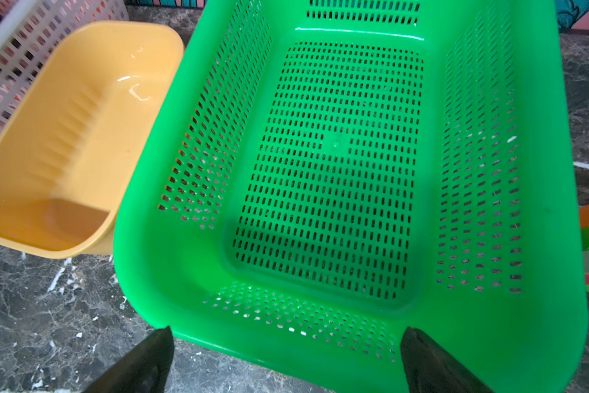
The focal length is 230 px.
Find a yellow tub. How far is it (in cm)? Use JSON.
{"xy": [51, 181], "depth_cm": 26.9}
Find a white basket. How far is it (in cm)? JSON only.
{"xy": [25, 45], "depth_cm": 23.9}
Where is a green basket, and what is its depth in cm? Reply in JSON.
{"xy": [349, 200], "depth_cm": 23.7}
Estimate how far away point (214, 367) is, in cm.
21.2
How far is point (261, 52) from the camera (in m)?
0.273
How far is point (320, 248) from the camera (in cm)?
22.7
